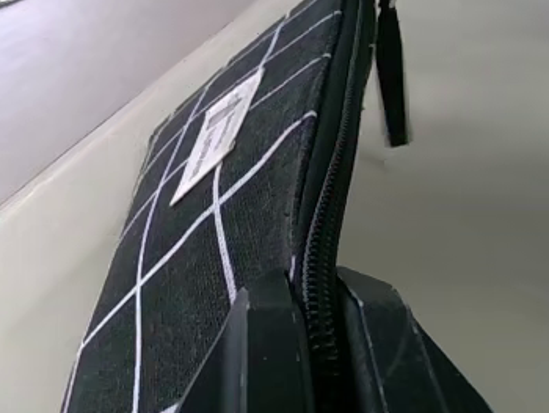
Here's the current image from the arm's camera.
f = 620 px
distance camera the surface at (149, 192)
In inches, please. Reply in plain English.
The surface at (149, 192) appears at a camera distance of 8.8 in.
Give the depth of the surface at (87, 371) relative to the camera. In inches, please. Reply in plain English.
Relative to the camera, the surface at (87, 371) sits at a depth of 6.5 in.
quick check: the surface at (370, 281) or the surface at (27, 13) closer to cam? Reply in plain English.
Depth-wise, of the surface at (370, 281) and the surface at (27, 13), the nearer is the surface at (370, 281).
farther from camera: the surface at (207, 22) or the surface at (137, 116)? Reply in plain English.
Of the surface at (207, 22) and the surface at (137, 116), the camera is farther from the surface at (207, 22).
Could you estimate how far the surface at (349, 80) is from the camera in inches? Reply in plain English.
The surface at (349, 80) sits 5.3 in from the camera.
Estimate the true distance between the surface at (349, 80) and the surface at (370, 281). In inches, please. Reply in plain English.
As the crow flies, the surface at (349, 80) to the surface at (370, 281) is 2.4 in.
